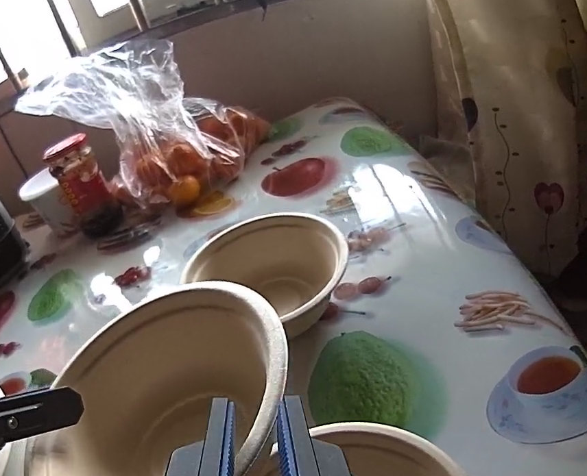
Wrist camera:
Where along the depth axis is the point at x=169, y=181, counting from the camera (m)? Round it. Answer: It's about 0.52m away.
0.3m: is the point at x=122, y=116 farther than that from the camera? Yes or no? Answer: yes
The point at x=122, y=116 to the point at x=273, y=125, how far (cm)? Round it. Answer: Around 25cm, point to point.
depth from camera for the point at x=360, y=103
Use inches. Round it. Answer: The point at x=360, y=103 sits about 29in away.
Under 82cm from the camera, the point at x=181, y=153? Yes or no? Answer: yes
